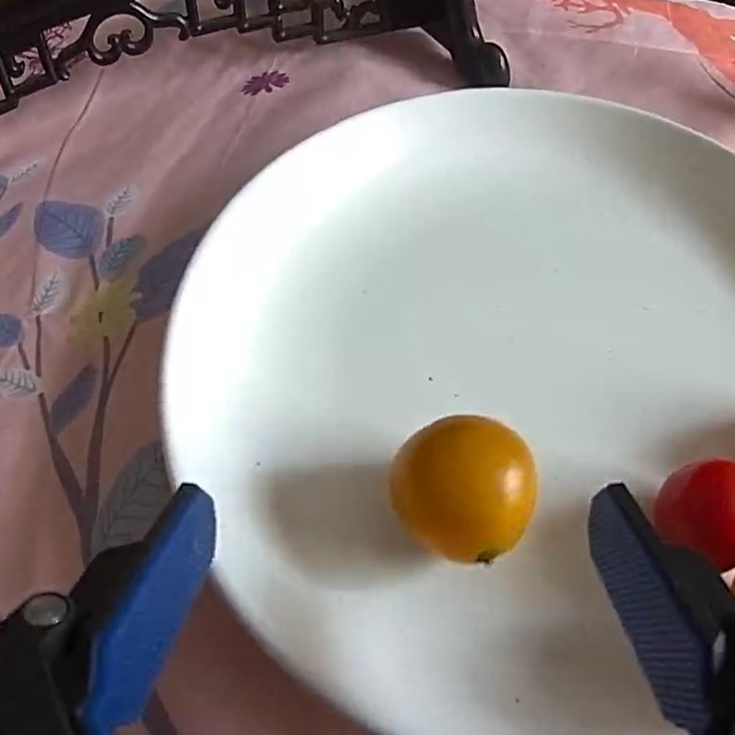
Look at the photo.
> To drag the smooth yellow-orange fruit @ column 461, row 480 away from the red cherry tomato @ column 707, row 503, should I pull it leftward in the picture?
a. no b. yes
b. yes
> Which direction, left or right as seen in the image, should the red cherry tomato @ column 707, row 503 be nudged to get it closer to the smooth yellow-orange fruit @ column 461, row 480?
a. left b. right
a. left
